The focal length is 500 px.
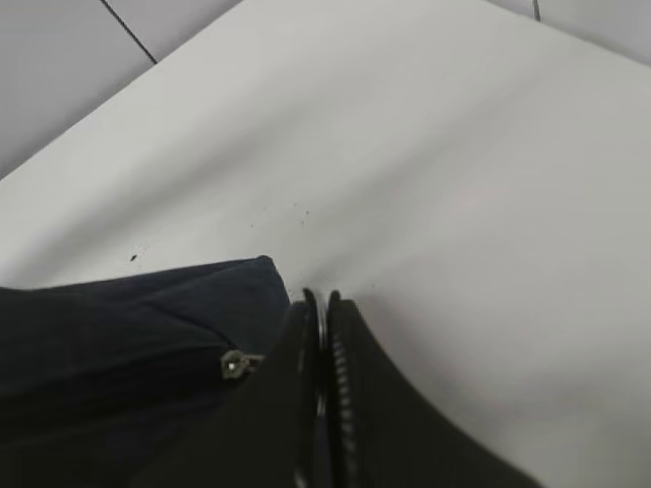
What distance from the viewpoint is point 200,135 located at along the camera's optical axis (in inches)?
19.70

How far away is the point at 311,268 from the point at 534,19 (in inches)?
10.04

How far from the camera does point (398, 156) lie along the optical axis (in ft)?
1.159

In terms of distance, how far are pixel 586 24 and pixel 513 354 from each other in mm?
233

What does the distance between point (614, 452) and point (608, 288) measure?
0.073 metres

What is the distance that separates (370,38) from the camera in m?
0.463

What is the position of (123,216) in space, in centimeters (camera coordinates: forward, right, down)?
(47.7, -19.4, -0.9)

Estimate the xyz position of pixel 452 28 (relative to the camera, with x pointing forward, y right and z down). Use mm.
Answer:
(413, 102, -162)

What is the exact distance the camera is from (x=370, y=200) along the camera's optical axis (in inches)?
13.35

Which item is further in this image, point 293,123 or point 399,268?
point 293,123

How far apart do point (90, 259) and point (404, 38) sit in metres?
0.344

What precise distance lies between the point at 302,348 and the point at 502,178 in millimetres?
241

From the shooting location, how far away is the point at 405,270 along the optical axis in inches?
11.52

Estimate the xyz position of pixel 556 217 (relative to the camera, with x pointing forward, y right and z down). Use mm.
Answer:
(269, 122, -5)

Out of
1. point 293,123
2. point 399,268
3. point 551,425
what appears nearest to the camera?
point 551,425

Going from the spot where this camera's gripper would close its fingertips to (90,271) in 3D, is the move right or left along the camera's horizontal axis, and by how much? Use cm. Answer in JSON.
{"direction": "left", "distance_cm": 20.9}

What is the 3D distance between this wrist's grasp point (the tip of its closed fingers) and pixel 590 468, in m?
0.145

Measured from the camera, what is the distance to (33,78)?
644 millimetres

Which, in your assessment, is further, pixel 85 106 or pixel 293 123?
pixel 85 106

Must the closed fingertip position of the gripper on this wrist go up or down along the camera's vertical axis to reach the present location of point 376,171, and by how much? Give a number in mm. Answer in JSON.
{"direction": "up", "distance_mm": 64}

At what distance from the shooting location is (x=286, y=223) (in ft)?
1.198

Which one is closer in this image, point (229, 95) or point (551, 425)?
point (551, 425)

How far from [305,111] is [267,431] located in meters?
0.394

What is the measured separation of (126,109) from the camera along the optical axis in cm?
62.5

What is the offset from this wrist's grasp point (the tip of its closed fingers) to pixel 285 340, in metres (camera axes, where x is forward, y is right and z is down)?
(-0.026, -0.007, -0.004)

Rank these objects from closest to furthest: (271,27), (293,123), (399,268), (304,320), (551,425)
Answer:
(304,320) → (551,425) → (399,268) → (293,123) → (271,27)

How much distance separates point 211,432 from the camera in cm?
6.8
